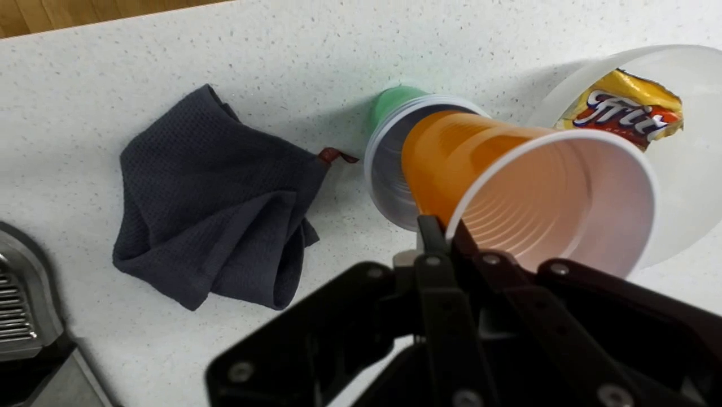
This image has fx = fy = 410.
* **orange cup (x, y):** x=446, y=159
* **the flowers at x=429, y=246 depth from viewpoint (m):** flowers not found
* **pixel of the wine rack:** not found
